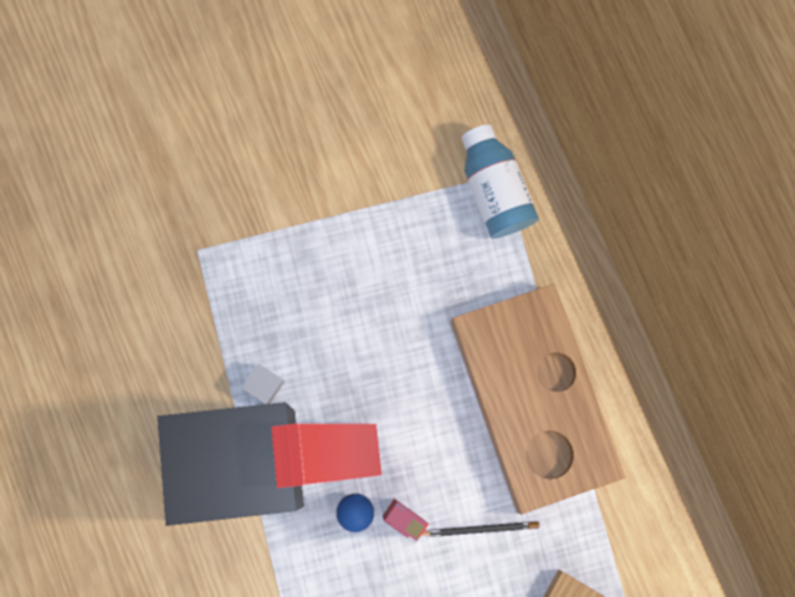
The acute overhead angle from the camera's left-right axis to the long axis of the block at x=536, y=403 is 71°.
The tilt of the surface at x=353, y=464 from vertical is 23°.
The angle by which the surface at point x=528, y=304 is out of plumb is 90°.
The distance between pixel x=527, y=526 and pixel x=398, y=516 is 15.3 cm.
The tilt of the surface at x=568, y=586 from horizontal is 0°.
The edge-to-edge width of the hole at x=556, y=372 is 3.5 cm.
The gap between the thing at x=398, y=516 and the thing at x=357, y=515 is 0.7 cm.
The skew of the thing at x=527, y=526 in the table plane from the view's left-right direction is 4°.
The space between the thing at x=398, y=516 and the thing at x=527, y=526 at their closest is 0.4 cm.
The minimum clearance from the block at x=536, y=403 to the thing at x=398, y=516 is 8.1 cm.
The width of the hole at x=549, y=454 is 4.2 cm.
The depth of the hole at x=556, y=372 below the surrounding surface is 1.5 cm.
